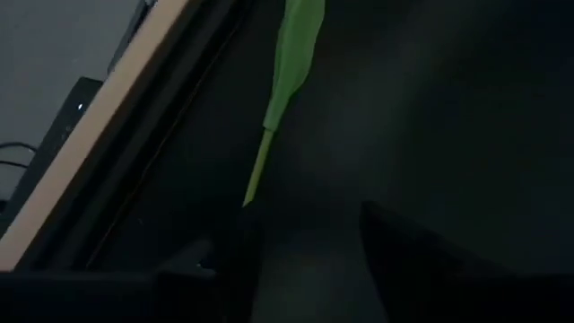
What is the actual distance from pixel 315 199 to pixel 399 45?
0.101 metres

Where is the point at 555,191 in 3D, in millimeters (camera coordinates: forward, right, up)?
(173, 161, -16)

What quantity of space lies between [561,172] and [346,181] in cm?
13.4

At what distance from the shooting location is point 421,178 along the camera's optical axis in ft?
0.544

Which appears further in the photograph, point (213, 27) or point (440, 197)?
point (440, 197)

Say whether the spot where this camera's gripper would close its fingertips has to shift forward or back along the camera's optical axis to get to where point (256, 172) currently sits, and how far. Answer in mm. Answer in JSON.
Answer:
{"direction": "forward", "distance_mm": 44}

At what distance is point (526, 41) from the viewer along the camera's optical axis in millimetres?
175

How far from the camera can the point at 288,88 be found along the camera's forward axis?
0.455 ft

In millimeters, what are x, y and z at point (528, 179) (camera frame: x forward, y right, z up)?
(172, 144, -9)

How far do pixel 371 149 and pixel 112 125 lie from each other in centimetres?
13.1

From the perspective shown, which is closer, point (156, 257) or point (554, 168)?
point (156, 257)

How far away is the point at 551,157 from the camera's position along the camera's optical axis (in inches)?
6.85

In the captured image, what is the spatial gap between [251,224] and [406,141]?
0.118m

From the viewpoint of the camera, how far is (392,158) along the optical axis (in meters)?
0.164

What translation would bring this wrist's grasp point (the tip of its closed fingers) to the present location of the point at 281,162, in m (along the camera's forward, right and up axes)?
(0.048, -0.014, 0.020)

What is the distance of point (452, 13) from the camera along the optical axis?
0.170 meters

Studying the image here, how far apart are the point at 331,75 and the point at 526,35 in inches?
4.93

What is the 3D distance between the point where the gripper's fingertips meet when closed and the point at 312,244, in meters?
0.054

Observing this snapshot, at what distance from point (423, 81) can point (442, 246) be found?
0.127m

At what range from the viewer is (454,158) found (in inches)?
6.62

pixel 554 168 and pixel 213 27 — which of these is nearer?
pixel 213 27

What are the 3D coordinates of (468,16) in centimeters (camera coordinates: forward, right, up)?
(17.2, 10.7, 8.8)

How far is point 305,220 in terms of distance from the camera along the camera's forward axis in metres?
0.158

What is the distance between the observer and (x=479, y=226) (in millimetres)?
169

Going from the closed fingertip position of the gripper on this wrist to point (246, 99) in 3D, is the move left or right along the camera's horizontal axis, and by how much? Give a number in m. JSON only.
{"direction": "left", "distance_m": 0.033}
